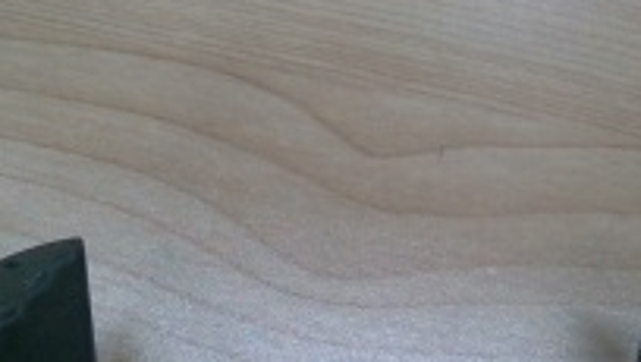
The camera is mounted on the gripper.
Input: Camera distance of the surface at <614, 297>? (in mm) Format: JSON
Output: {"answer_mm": 110}
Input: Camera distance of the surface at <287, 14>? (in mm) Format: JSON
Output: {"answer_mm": 142}
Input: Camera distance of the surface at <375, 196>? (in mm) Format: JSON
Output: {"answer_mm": 119}
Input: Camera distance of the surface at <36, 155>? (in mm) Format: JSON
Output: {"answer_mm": 122}
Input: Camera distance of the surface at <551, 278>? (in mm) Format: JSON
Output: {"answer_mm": 111}
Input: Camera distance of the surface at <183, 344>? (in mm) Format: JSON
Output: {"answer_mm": 104}
